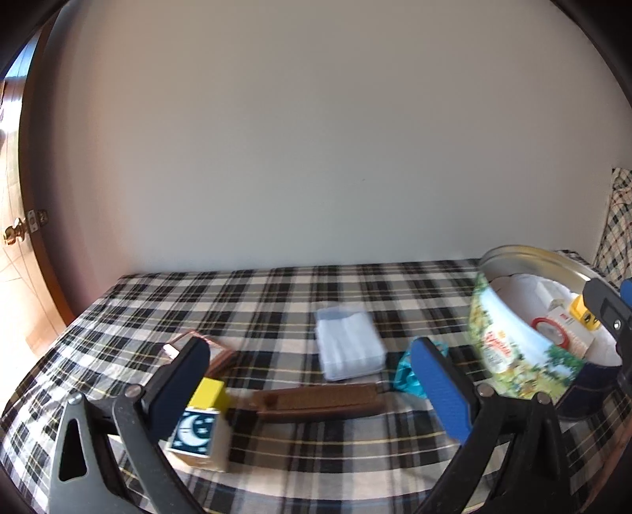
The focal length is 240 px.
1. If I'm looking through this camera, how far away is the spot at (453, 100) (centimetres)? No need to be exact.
That's 26 centimetres.
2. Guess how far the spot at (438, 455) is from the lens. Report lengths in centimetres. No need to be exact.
Approximately 11 centimetres.
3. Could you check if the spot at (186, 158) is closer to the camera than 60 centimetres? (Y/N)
Y.
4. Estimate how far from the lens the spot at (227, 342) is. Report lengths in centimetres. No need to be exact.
The spot at (227, 342) sits about 24 centimetres away.
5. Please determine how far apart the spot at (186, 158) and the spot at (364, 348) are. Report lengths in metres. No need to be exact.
That's roughly 0.38 metres.
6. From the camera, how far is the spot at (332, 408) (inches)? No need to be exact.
About 6 inches.
